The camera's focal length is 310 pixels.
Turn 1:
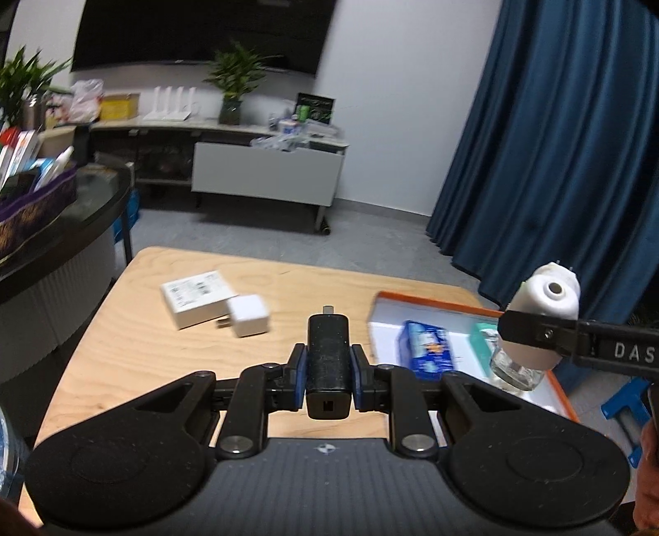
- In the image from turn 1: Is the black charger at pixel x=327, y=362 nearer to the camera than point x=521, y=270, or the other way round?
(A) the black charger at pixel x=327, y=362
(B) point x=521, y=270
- A
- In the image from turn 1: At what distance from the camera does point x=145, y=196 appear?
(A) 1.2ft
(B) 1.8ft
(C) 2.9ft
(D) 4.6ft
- D
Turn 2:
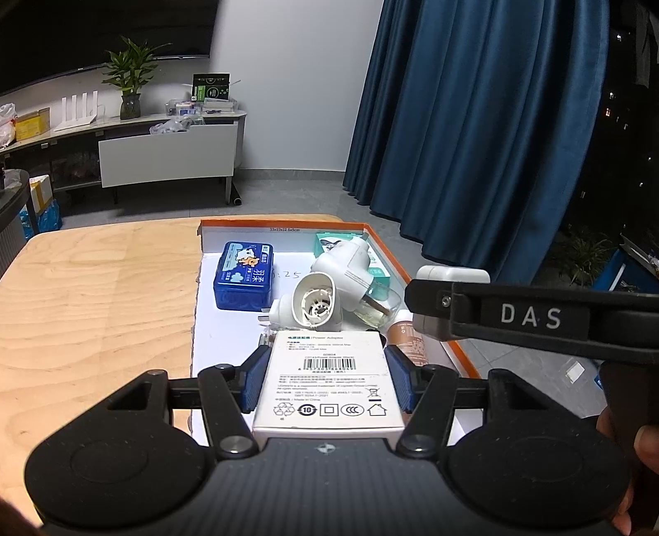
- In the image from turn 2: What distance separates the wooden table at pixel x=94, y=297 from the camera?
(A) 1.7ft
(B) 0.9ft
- B
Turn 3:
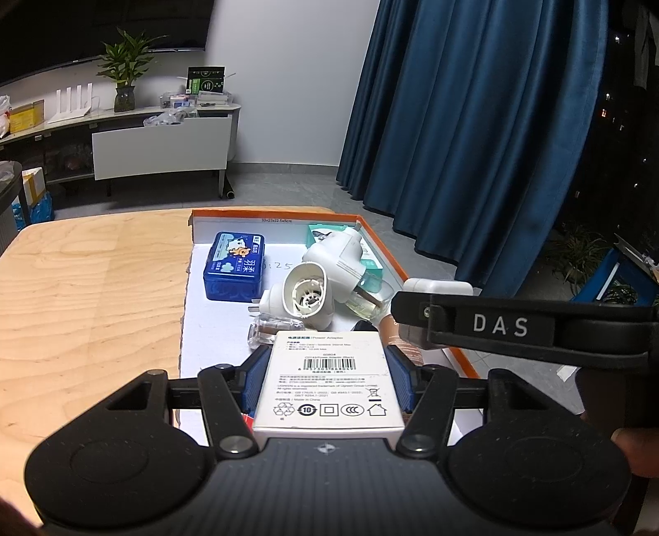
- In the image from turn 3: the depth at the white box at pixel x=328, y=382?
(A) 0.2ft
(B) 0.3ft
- B
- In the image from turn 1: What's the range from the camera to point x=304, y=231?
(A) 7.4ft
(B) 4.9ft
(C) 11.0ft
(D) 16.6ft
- B
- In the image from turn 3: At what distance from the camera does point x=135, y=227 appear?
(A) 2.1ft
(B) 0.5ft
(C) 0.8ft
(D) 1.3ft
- D
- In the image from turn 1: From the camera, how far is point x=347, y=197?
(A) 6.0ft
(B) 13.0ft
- A
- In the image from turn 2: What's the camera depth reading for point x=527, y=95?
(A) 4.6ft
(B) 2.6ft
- B
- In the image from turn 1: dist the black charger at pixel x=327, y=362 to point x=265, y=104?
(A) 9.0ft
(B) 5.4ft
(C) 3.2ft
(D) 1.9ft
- B
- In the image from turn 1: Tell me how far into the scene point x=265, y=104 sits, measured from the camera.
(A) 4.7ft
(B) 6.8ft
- A
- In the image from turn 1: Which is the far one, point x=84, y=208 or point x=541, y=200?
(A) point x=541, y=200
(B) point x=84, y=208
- A
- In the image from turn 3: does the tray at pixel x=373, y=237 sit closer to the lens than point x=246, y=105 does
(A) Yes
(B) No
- A
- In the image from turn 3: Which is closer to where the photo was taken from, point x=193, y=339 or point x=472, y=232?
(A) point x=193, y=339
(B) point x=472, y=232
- A
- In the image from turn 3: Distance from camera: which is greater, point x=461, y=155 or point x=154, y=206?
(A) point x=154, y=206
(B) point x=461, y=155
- A
